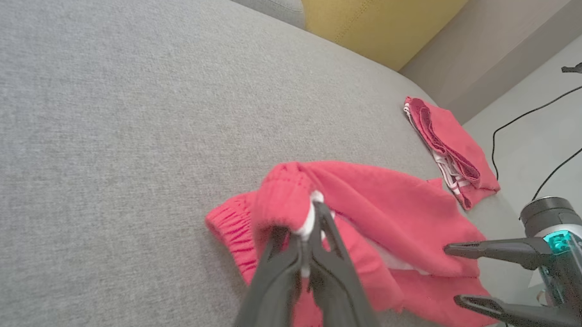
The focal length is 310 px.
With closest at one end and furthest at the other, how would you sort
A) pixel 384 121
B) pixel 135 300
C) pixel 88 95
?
pixel 135 300, pixel 88 95, pixel 384 121

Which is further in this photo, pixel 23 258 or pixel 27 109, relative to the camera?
pixel 27 109

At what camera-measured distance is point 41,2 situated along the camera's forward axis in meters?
0.215

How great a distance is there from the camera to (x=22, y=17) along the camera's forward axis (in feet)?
0.653

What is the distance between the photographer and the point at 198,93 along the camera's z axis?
24.4cm

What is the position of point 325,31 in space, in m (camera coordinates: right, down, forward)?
(0.079, -0.299, 0.727)

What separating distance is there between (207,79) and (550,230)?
1.056 feet

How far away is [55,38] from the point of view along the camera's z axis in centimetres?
20.2

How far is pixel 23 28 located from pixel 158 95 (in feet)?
0.277

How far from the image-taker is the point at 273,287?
0.226ft

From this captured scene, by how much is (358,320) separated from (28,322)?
13.5cm

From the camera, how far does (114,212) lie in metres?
0.160

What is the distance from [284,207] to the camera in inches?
3.43

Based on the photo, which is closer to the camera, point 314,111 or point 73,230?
point 73,230

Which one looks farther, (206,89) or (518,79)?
(518,79)

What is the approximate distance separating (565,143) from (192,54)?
1042mm

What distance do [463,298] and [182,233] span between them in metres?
0.212

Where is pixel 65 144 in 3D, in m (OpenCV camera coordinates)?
(-0.117, -0.010, 0.166)

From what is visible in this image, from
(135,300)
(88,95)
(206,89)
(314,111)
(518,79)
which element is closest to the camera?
(135,300)

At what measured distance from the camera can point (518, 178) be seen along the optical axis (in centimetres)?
93.0

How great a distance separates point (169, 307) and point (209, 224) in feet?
0.151

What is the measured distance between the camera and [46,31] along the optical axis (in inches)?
7.94

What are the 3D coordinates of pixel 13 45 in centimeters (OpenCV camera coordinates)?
(-15.9, -6.8, 18.3)
